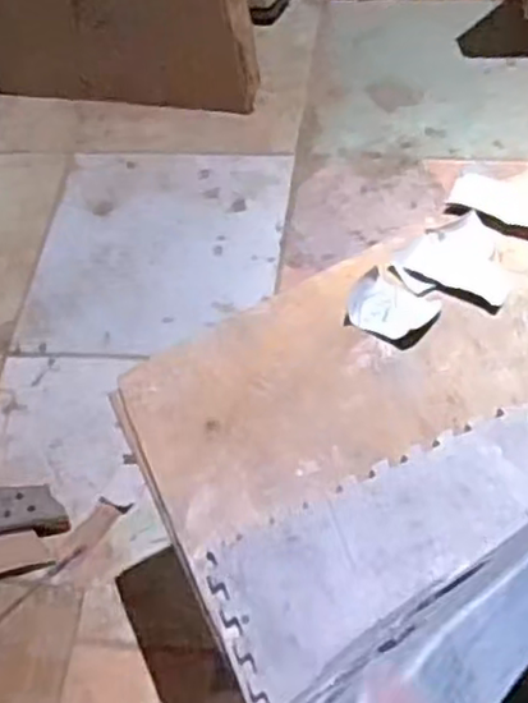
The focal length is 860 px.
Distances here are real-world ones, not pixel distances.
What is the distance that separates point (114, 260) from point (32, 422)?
0.952 feet

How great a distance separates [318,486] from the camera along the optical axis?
0.72 metres

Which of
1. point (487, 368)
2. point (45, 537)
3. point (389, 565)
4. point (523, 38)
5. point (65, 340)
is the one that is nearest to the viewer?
point (389, 565)

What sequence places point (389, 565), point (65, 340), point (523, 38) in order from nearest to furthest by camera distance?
point (389, 565), point (65, 340), point (523, 38)

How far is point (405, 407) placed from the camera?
744 millimetres

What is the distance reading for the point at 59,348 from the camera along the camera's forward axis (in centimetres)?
132.8

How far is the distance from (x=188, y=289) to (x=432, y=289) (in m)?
0.61

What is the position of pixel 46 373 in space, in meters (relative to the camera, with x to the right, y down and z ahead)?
(-0.319, 0.033, 1.308)

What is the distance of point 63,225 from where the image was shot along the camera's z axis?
1430 millimetres

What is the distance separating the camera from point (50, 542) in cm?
115.2

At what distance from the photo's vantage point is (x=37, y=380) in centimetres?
130.3

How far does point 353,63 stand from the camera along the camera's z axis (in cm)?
151.6

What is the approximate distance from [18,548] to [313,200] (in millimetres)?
669

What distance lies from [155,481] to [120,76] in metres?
0.96

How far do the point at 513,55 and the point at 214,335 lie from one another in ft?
3.14

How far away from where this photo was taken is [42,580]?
3.743 ft

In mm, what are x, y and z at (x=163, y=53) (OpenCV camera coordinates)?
(-164, -491, 1427)

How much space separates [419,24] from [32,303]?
0.84 meters

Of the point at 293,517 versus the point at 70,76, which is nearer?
the point at 293,517

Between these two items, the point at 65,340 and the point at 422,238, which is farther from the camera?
the point at 65,340

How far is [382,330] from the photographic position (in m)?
0.78

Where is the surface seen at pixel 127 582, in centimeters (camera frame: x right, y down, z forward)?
(-17.4, 29.6, 112.9)
